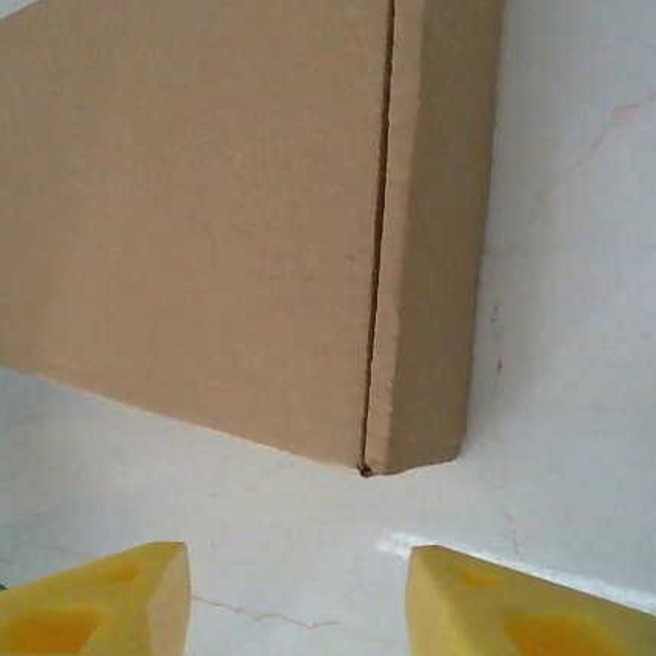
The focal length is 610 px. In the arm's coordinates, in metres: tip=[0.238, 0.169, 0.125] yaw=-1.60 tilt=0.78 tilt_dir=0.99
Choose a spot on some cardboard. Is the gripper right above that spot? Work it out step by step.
Cardboard: pixel (220, 190)
Spot straight below the gripper: (543, 444)
Error right in the image ~ -0.080 m
Error up in the image ~ 0.076 m
Image right, in the arm's axes = (cos(yaw), sin(yaw)) = (cos(-1.60), sin(-1.60)) = (-0.029, -1.000)
Image up, in the arm's axes = (-sin(yaw), cos(yaw)) = (1.000, -0.029)
Move = error right * image right + error up * image up = -0.080 * (-0.029, -1.000) + 0.076 * (1.000, -0.029) = (0.078, 0.078) m
Goal = tip + move = (0.238, 0.169) + (0.078, 0.078) = (0.316, 0.247) m
Length of the move = sqrt(0.078**2 + 0.078**2) = 0.110 m
Lined up (within 0.02 m)? 0.110 >= 0.02, so no
